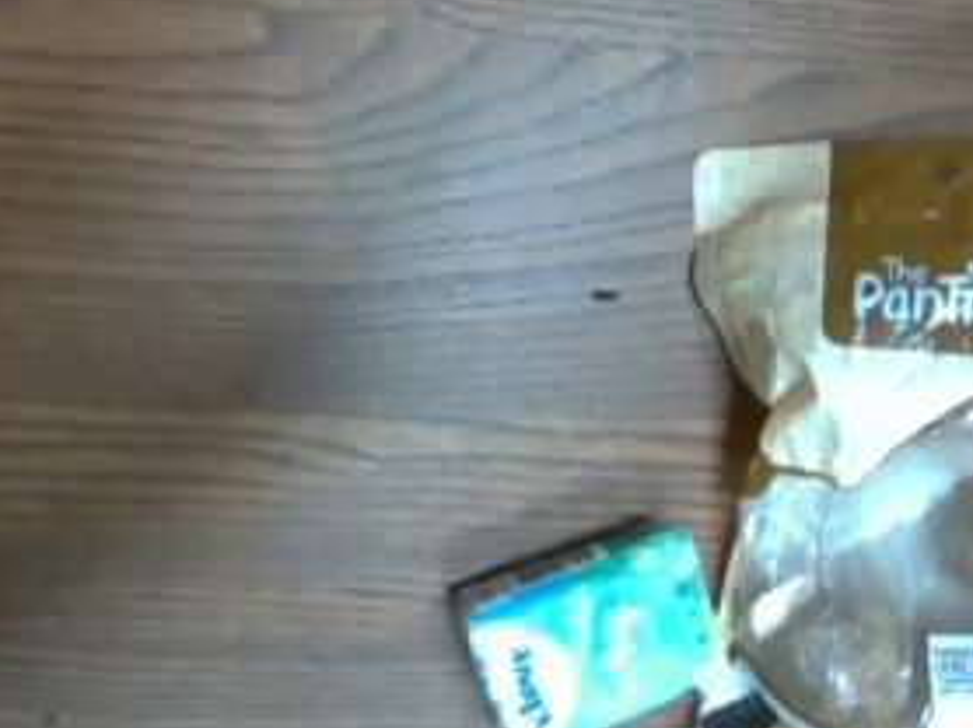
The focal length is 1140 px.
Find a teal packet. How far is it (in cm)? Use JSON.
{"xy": [589, 624], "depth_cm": 34.7}
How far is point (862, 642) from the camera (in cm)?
35.5
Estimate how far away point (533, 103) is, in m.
0.363
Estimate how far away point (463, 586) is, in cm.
36.9
